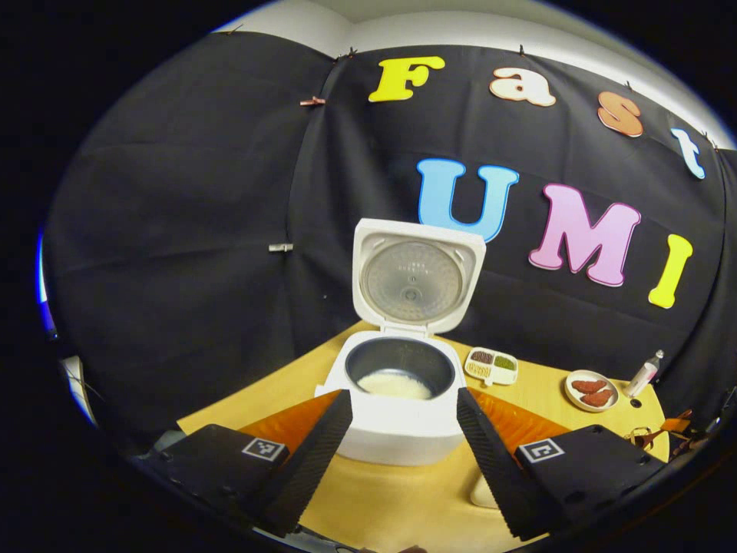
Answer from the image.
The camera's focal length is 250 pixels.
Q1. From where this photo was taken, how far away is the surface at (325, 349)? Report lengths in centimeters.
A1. The surface at (325, 349) sits about 67.3 centimeters away.

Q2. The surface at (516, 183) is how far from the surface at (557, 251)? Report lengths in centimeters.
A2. About 26.6 centimeters.

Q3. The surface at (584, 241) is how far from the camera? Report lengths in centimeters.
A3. 51.6 centimeters from the camera.

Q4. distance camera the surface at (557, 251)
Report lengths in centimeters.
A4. Depth: 56.9 centimeters.

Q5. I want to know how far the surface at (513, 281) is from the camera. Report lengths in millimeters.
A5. The camera is 654 millimeters from the surface at (513, 281).

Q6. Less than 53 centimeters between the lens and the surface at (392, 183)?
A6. No.

